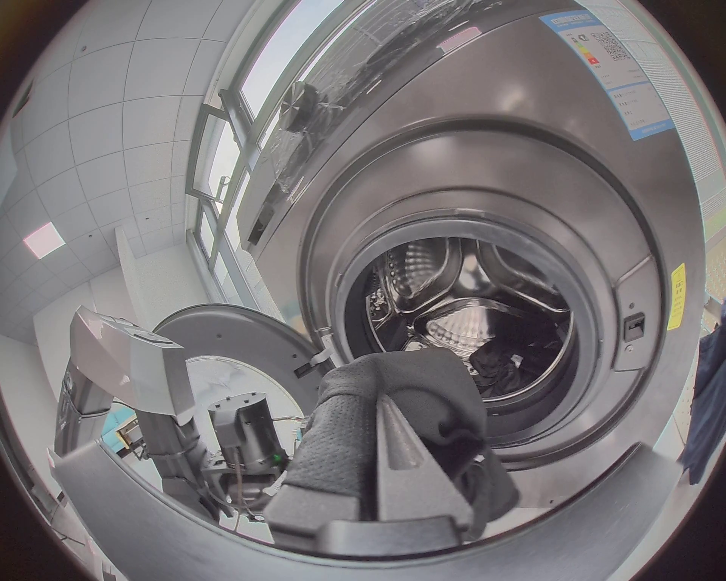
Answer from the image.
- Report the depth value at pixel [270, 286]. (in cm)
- Roughly 36.0 cm.
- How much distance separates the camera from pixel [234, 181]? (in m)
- Roughly 1.655 m.
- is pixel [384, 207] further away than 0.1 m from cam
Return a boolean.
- True
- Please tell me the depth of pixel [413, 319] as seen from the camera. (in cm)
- Roughly 56.3 cm.
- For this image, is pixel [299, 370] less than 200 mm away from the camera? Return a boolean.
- False
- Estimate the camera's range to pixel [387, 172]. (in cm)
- Roughly 15.6 cm.
